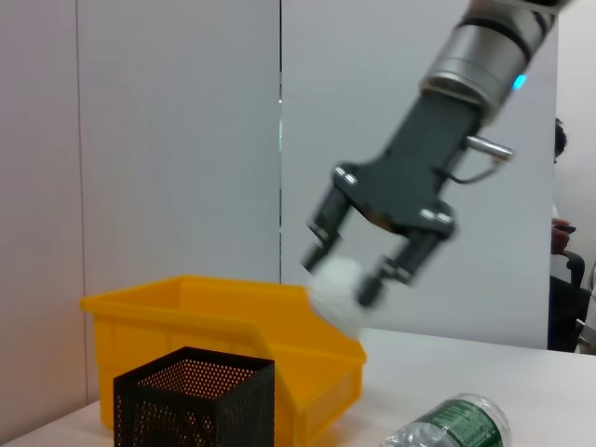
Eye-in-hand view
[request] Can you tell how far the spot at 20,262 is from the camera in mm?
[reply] About 518 mm
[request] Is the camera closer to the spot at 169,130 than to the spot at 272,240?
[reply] Yes
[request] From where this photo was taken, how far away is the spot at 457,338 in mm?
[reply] About 830 mm
